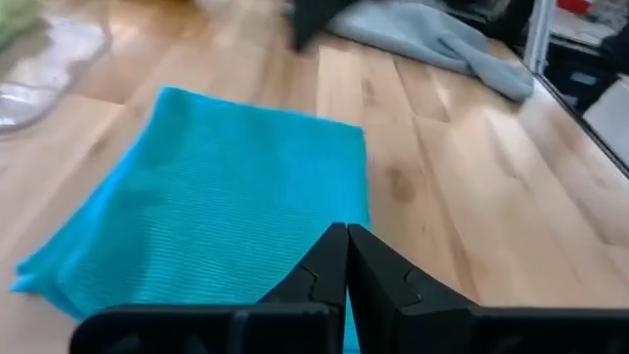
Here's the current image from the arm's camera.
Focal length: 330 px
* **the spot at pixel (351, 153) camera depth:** 0.241 m
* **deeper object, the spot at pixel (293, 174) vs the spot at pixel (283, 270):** the spot at pixel (293, 174)
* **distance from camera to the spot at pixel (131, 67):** 0.265 m
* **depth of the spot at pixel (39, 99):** 0.216 m
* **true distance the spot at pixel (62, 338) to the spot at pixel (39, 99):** 0.162 m
